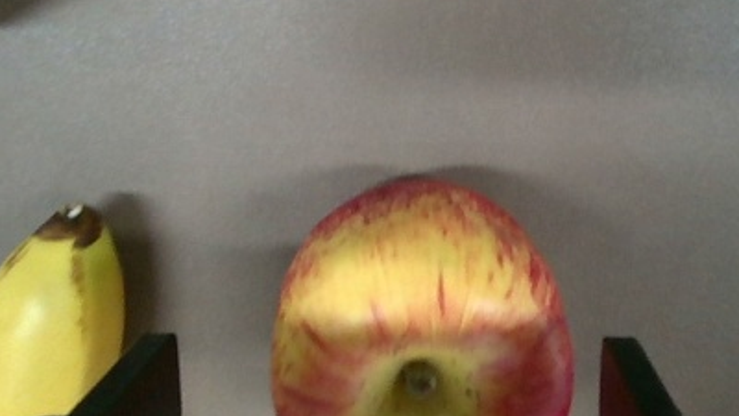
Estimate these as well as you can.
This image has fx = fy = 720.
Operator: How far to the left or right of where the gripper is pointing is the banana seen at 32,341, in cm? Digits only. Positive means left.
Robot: +8.9
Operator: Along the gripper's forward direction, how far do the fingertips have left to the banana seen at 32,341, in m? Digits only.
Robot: 0.012
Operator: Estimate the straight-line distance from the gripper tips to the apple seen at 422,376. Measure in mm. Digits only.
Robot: 14
